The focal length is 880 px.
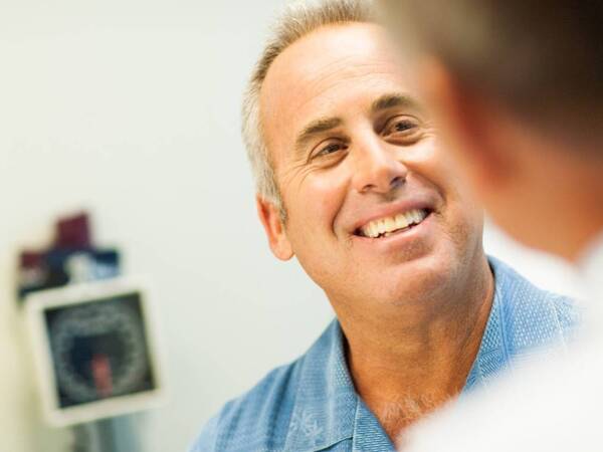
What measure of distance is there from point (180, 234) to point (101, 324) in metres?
0.38

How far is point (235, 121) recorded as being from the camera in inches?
104

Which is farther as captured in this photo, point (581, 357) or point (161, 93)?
point (161, 93)

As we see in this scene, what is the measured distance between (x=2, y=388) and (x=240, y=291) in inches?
28.0

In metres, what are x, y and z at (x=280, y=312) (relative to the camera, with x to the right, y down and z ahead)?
(-0.06, 0.26, 2.63)

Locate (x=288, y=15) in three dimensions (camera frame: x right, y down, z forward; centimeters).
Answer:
(-2, -34, 142)

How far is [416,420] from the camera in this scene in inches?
50.1

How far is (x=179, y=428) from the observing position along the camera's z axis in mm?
2557

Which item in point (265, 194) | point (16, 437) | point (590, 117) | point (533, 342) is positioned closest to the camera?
point (590, 117)

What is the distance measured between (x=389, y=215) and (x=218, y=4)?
5.35 feet

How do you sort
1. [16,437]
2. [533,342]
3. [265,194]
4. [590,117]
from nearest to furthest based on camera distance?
[590,117] < [533,342] < [265,194] < [16,437]

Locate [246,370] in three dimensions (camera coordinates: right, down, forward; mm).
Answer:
(-162, 427, 2604)

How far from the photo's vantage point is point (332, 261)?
127 cm

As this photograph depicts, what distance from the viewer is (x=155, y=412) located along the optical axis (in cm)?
253

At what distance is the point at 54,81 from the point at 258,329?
926 millimetres

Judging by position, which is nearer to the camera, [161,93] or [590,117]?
[590,117]

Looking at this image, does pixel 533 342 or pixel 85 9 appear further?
pixel 85 9

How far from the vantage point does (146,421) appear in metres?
2.52

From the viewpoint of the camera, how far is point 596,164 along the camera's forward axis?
424 mm

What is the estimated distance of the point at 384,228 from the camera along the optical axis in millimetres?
1215

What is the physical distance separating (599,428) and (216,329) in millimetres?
2211

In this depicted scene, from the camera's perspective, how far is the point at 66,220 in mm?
2430

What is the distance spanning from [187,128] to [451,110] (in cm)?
218
